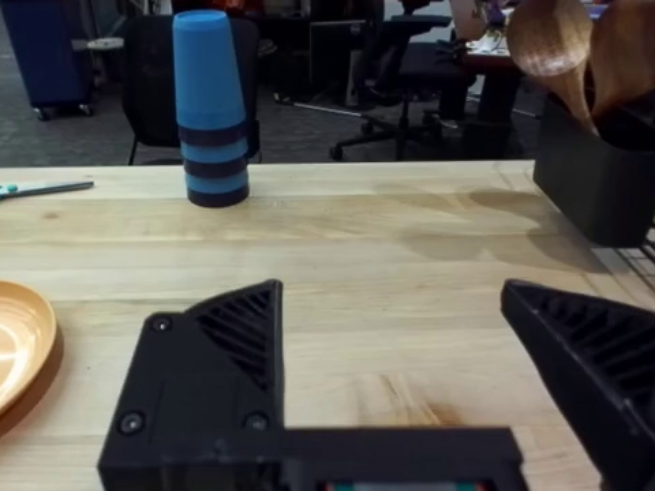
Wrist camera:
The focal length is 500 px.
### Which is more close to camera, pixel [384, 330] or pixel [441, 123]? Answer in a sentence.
Measured from the camera, the closer of pixel [384, 330] and pixel [441, 123] is pixel [384, 330].

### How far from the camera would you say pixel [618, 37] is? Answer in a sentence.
The distance from the camera to pixel [618, 37] comes out to 0.387 m.

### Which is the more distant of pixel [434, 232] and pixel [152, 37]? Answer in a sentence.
Of pixel [434, 232] and pixel [152, 37], the more remote from the camera is pixel [152, 37].

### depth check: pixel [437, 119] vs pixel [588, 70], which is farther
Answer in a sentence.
Of pixel [437, 119] and pixel [588, 70], the one farther from the camera is pixel [437, 119].

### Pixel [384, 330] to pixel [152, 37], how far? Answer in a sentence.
The real-world distance between pixel [384, 330] and pixel [152, 37] is approximately 1.527 m.

